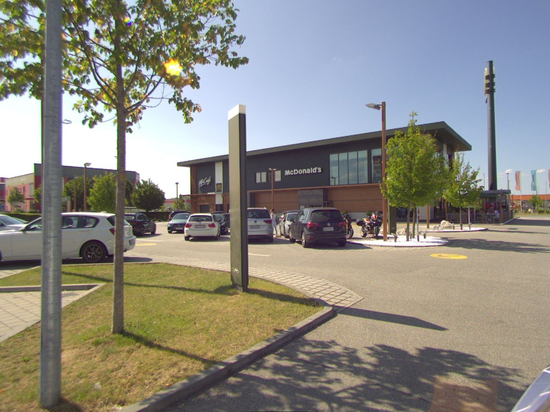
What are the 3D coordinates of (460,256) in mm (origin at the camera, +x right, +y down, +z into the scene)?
(5499, 1447, 10041)

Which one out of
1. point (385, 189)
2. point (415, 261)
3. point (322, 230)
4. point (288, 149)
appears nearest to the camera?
point (415, 261)

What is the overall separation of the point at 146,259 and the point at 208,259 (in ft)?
6.49

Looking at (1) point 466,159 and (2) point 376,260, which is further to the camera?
(1) point 466,159

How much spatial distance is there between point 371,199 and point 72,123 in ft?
121

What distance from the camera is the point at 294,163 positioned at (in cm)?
4396

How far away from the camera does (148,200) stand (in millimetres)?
54548

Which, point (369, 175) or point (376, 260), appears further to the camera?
point (369, 175)

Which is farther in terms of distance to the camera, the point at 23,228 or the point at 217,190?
the point at 217,190

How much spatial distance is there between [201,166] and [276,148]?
54.8 feet

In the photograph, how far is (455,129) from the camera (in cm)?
3530

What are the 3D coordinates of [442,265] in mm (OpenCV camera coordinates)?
(4244, 1440, 8582)

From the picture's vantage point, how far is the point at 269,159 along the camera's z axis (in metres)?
46.7

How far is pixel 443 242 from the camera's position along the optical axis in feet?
43.6

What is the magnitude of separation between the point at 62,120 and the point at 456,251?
11759 millimetres

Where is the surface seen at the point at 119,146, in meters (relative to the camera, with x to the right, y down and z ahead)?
(-1.74, -0.64, 3.83)

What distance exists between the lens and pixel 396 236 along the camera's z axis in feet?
54.4

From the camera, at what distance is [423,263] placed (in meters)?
8.88

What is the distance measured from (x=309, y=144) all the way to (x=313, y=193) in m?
5.67

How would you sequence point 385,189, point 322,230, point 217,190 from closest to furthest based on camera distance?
1. point 322,230
2. point 385,189
3. point 217,190

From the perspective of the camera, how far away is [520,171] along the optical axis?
78050 mm

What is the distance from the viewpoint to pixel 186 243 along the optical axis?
1599cm

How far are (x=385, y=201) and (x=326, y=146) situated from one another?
27196mm
